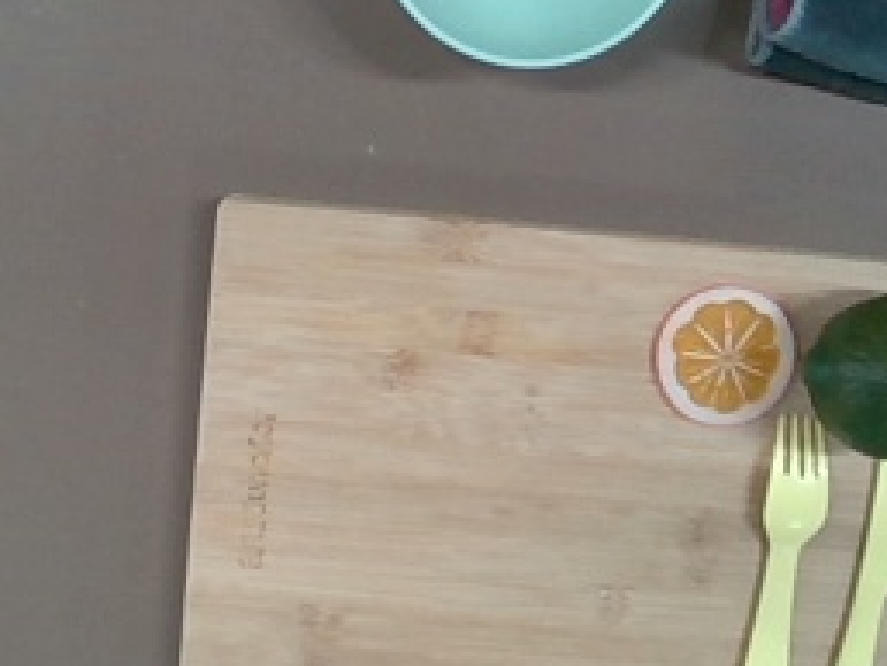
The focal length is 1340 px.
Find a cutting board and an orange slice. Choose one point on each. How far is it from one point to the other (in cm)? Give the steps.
Cutting board: at (464, 533), depth ≈ 55.8 cm
Orange slice: at (726, 350), depth ≈ 53.9 cm
Gap in the image plane ≈ 13.0 cm
Depth gap = 55.8 - 53.9 = 1.9 cm
Straight-line distance = √(gap in the image plane² + depth gap²) = √(13.0² + 1.9²) = 13.1 cm
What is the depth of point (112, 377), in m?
0.562
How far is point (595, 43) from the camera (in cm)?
48.8
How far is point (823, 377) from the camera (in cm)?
50.8
